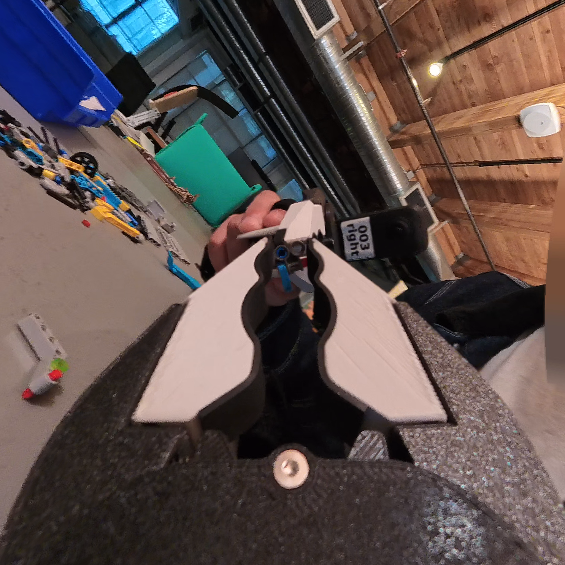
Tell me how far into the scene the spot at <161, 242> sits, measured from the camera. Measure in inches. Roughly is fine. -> About 21 inches.
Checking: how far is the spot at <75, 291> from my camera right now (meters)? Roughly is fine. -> About 0.24 meters.
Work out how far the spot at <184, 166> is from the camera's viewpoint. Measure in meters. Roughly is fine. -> About 1.36 meters.
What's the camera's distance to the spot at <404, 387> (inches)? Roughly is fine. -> About 3 inches.
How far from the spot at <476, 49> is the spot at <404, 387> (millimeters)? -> About 3828 millimeters.
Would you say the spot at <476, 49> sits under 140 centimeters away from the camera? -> No.
